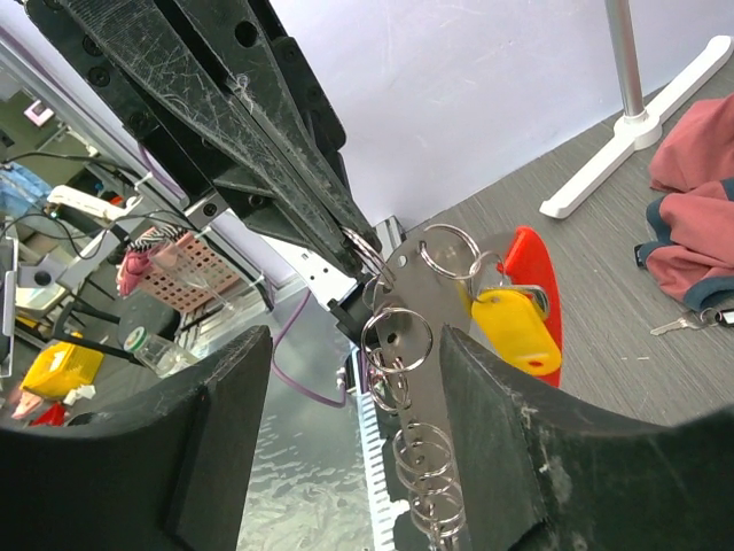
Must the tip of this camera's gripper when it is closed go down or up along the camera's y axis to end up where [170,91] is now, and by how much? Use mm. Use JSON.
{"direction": "up", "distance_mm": 77}

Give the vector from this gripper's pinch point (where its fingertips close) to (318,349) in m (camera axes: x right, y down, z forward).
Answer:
(-0.068, 0.096, 0.599)

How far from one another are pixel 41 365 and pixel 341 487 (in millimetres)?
3186

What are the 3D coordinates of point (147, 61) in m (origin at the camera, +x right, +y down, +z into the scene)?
(-0.066, -0.068, 0.138)

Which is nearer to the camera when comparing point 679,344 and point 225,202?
point 225,202

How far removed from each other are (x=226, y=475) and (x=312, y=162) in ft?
0.292

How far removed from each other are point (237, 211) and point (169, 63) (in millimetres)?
64

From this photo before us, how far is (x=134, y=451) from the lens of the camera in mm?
61

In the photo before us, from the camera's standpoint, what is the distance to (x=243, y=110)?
144 millimetres

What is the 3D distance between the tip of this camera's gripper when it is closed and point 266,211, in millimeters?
71

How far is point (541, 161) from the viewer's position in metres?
0.733

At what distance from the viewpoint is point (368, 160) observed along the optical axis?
789 mm

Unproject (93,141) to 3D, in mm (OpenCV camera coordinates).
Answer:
(-413, -215, 689)

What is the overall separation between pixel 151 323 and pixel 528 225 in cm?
132.9

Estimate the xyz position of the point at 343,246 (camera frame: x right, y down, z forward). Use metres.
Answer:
(-0.005, -0.010, 0.136)

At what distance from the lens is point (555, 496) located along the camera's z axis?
0.063 meters

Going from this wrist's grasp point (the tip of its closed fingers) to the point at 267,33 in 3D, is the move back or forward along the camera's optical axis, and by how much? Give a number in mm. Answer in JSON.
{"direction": "forward", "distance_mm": 25}

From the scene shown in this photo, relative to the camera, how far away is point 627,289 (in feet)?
1.682

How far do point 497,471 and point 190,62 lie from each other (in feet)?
0.469

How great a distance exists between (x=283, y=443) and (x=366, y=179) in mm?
466

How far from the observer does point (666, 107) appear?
0.623 metres

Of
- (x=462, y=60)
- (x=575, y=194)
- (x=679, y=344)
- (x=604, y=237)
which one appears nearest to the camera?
(x=679, y=344)

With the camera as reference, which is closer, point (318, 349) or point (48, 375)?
point (318, 349)

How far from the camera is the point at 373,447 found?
569mm

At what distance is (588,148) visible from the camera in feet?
2.264

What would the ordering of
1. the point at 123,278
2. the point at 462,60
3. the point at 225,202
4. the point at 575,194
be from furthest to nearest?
the point at 123,278 → the point at 462,60 → the point at 575,194 → the point at 225,202

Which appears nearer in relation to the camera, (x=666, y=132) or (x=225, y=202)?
(x=225, y=202)
